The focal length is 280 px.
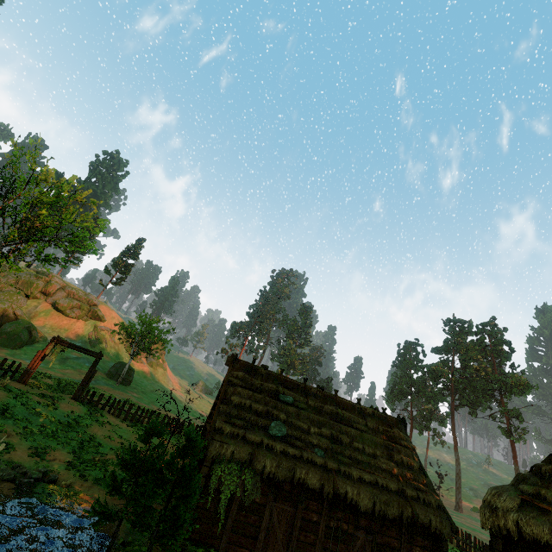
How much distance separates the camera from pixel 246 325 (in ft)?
232

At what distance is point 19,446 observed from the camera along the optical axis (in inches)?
552

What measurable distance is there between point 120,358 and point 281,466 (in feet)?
152

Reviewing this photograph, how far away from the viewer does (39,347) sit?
122ft

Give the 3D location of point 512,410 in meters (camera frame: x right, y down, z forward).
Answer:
(44.55, 25.24, 51.94)

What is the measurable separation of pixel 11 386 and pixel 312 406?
19.2 m

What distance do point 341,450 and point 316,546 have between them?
3.94 meters

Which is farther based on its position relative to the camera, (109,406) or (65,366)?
(65,366)

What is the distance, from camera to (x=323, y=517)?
12227mm

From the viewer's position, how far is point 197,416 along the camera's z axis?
44.1 meters

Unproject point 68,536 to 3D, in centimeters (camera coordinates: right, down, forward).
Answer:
(-714, 898, 950)

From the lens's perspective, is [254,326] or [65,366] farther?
[254,326]

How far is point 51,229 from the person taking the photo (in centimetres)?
2553

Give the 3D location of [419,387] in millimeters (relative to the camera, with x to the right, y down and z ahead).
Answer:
(29950, 23295, 57562)

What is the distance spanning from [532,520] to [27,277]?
63387 millimetres

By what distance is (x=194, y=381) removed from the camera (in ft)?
260

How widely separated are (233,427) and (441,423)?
55.8 meters

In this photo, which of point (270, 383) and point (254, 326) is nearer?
point (270, 383)

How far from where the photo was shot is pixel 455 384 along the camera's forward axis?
2158 inches

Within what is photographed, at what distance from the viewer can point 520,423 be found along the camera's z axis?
158 feet

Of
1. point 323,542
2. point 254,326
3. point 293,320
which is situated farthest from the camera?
point 293,320

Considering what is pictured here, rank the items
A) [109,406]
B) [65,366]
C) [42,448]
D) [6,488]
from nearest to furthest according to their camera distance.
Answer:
[6,488] → [42,448] → [109,406] → [65,366]

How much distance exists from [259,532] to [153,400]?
109 ft
